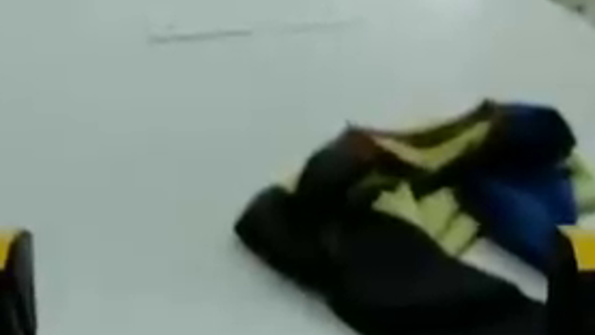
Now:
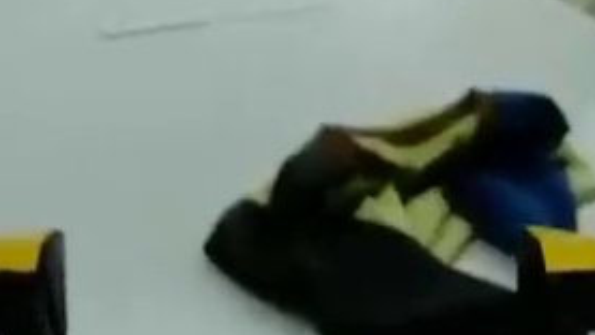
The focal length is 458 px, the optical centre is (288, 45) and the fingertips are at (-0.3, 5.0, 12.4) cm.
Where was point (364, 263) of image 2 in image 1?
[378, 250]
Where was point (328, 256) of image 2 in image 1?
[346, 243]
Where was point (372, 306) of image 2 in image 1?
[381, 286]
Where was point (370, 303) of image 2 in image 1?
[380, 284]
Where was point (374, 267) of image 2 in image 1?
[387, 254]
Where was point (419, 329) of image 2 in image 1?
[416, 312]
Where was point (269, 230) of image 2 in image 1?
[298, 217]
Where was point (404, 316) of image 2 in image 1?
[405, 300]
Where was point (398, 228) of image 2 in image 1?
[411, 221]
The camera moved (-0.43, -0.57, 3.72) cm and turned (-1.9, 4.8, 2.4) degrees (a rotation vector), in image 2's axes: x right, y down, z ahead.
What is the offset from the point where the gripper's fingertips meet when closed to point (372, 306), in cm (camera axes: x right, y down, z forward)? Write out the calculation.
Match in image 1: (381, 286)
Lens distortion: too large to triangulate
Depth by eye ≈ 21.5 cm
Right of the camera ≈ 4.6 cm
Down from the camera ≈ 14.1 cm
Offset = (right, down, depth) - fingertips = (4.6, 14.1, 21.5) - (-0.3, 5.0, 12.4) = (4.9, 9.1, 9.1) cm
Would closing now pinch that exact spot? no
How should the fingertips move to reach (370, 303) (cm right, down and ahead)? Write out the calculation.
Match in image 1: (380, 284)
Lens distortion: too large to triangulate
Depth by eye ≈ 21.7 cm
Right of the camera ≈ 4.5 cm
Down from the camera ≈ 14.0 cm
Offset = (right, down, depth) - fingertips = (4.5, 14.0, 21.7) - (-0.3, 5.0, 12.4) = (4.8, 9.0, 9.3) cm
Would closing now pinch that exact spot? no
